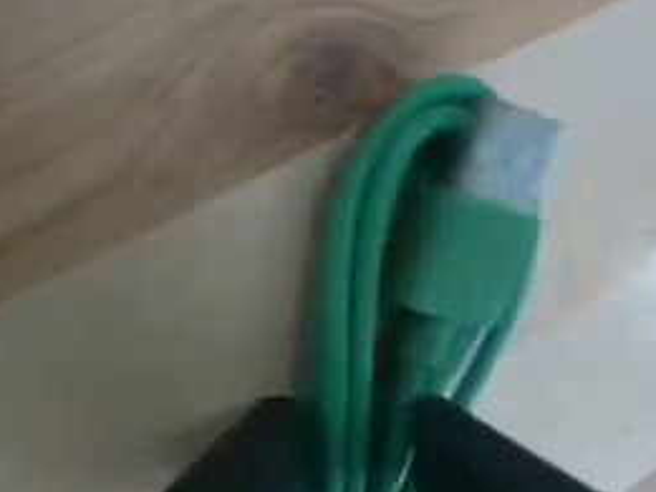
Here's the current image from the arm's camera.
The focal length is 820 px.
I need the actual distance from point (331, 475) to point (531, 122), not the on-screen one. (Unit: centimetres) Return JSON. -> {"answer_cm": 4.6}
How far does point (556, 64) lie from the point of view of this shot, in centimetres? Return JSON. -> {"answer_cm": 10.3}
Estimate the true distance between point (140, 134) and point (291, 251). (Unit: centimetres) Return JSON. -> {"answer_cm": 2.1}
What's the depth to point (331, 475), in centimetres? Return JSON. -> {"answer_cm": 9.3}
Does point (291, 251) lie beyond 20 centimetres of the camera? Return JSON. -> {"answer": false}
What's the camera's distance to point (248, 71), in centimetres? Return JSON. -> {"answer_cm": 8.3}
